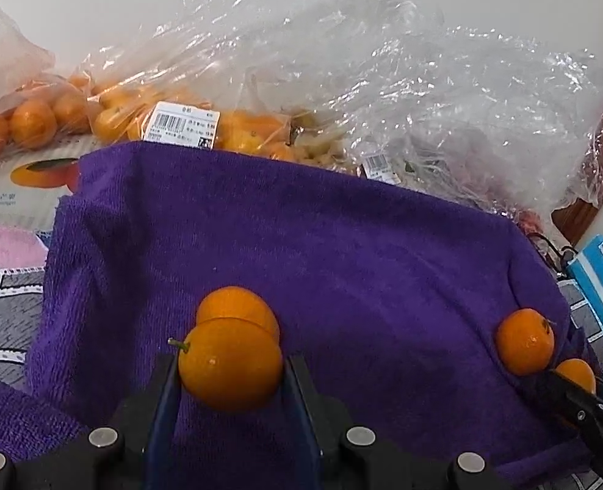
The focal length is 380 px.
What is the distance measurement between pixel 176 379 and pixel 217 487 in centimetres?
5.3

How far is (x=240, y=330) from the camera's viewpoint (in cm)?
10.9

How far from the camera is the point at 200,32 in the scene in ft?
0.811

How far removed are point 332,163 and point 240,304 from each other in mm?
170

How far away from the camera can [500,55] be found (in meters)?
0.233

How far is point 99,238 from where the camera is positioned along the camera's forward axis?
0.450ft

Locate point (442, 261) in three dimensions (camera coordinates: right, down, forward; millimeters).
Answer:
(111, 11, 280)

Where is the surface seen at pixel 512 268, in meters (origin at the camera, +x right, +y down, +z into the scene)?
(0.189, 0.017, 0.294)

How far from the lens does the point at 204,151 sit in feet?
0.728

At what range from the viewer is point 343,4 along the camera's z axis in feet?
0.888

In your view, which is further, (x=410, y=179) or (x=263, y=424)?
(x=410, y=179)

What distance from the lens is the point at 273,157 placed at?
10.64 inches

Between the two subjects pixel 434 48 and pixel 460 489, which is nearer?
pixel 460 489

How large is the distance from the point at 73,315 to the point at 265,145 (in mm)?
195

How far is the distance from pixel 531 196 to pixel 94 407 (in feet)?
1.256

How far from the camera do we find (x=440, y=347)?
0.210 m

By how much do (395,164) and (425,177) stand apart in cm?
2.9

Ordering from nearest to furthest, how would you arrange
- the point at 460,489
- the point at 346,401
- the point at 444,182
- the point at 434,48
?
the point at 460,489
the point at 346,401
the point at 434,48
the point at 444,182

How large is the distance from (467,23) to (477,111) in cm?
16.9

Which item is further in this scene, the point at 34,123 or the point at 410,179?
the point at 410,179

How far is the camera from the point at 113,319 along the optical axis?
0.132 metres

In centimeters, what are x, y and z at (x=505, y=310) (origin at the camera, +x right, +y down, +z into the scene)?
(16.4, 4.8, 26.4)

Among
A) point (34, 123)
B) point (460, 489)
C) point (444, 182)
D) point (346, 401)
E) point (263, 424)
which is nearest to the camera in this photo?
point (460, 489)
